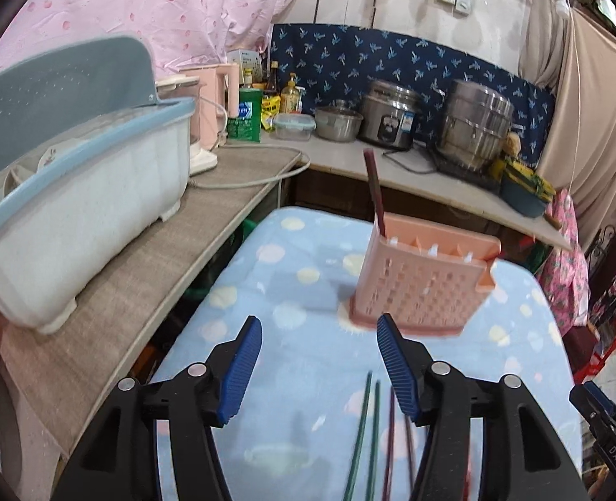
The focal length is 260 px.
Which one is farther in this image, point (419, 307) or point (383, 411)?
point (419, 307)

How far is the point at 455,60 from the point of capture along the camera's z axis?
776mm

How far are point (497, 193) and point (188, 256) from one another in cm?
103.6

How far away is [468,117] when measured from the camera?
0.669 metres

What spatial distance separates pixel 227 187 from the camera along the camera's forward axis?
48.1 cm

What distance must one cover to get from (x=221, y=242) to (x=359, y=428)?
0.315m

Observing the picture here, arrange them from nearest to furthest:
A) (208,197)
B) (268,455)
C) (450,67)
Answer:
(268,455)
(208,197)
(450,67)

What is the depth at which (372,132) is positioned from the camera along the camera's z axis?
88.3 cm

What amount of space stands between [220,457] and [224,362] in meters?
0.217

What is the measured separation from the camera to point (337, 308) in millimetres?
365

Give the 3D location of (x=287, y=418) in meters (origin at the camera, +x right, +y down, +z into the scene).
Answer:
(-0.024, 0.184, 0.238)

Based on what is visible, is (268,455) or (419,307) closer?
(268,455)

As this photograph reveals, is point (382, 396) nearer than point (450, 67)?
Yes

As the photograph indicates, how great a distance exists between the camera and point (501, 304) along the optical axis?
1.278 ft

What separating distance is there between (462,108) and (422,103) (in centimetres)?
36.0

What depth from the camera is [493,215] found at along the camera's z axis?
63.6 cm

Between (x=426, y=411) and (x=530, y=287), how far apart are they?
0.617m

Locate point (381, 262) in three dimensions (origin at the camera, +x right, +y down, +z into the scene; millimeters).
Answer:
(80, 13, 273)

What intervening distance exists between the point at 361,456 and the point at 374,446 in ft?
0.063

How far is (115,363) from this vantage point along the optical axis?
19.1 centimetres

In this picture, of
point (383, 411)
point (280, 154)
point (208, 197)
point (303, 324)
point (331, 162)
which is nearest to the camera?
point (383, 411)

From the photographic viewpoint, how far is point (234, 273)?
398 mm

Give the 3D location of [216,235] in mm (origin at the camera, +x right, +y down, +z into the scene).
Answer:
(-137, -22, 368)
